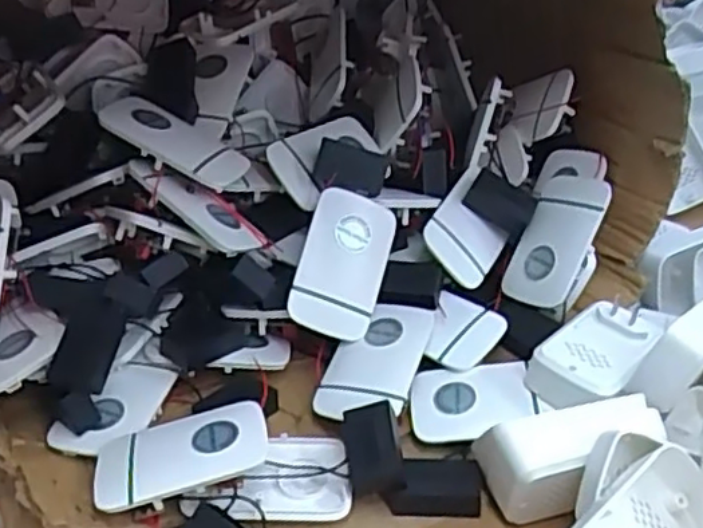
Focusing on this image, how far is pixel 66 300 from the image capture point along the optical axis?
0.50 meters

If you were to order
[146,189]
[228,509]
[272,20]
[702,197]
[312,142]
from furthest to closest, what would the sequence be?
[702,197], [272,20], [312,142], [146,189], [228,509]

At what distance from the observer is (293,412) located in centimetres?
51.6

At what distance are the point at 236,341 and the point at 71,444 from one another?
0.12 meters

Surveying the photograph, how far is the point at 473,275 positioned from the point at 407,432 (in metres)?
0.13

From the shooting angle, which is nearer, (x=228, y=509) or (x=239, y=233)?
(x=228, y=509)

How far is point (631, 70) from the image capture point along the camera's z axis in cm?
56.5

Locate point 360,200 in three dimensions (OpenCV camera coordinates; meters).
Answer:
(0.006, -0.043, 0.547)

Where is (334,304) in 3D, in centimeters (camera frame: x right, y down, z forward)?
(-1.1, 2.7, 52.6)

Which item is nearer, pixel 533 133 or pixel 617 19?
pixel 617 19

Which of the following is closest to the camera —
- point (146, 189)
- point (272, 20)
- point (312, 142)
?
point (146, 189)

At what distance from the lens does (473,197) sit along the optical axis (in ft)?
1.93

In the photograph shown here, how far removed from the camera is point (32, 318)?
0.49m

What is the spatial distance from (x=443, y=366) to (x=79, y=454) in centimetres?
23.3

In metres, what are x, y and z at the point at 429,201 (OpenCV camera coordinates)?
(0.056, -0.045, 0.576)

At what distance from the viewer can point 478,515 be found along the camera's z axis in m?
0.45

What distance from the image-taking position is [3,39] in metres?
0.59

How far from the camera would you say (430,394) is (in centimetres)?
51.6

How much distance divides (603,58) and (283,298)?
29.0 cm

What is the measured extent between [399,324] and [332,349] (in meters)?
0.05

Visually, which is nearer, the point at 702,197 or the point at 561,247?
the point at 561,247

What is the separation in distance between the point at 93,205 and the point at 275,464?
221 millimetres

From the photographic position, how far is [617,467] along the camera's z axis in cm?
40.2
